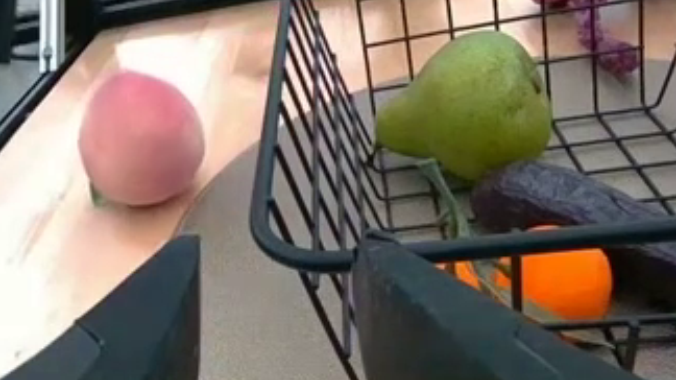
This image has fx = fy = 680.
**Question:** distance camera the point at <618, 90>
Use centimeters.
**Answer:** Roughly 44.5 cm from the viewpoint.

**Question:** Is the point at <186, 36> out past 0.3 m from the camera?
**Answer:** Yep.

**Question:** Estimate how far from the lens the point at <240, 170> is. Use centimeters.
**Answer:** 43.9 cm.

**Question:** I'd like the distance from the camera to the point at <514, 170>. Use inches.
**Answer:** The depth is 13.0 in.

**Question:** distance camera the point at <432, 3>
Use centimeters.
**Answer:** Roughly 62.2 cm from the viewpoint.

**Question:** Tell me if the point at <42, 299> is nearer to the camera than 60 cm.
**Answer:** Yep.

